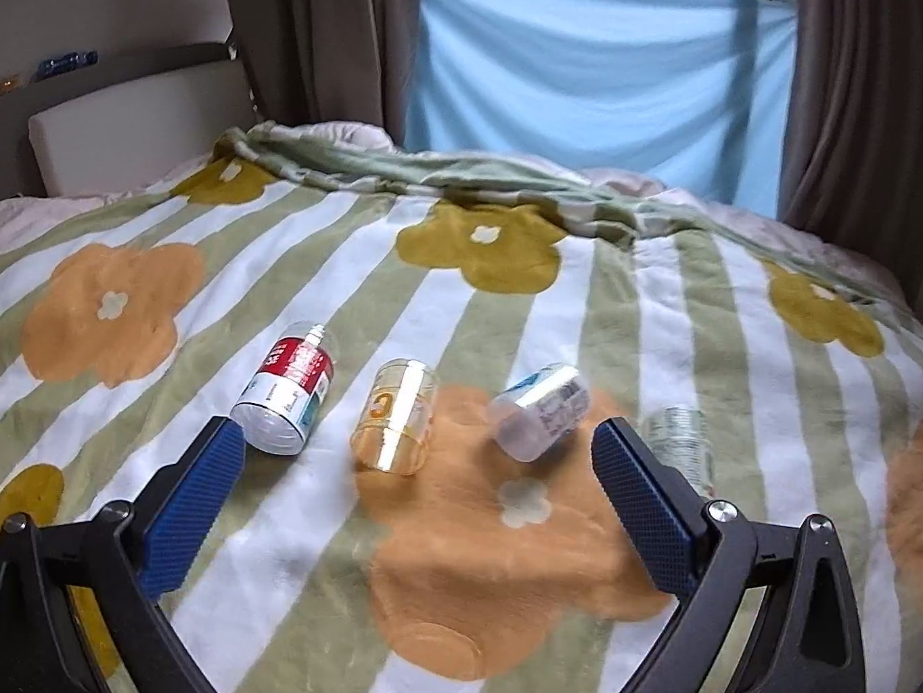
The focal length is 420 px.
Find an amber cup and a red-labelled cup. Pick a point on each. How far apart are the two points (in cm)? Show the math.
Amber cup: pixel (396, 414), depth ≈ 31.5 cm
Red-labelled cup: pixel (286, 394), depth ≈ 31.8 cm
Difference in the image plane ≈ 8.9 cm
Depth difference = 31.8 - 31.5 = 0.3 cm
Distance = √(difference in the image plane² + depth difference²) = √(8.9² + 0.3²) = 8.9 cm
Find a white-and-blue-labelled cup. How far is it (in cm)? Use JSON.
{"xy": [543, 411], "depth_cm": 30.6}
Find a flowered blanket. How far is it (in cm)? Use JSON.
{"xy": [482, 587], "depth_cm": 23.3}
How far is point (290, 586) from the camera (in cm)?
23.2
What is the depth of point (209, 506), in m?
0.09
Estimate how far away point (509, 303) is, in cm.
49.3
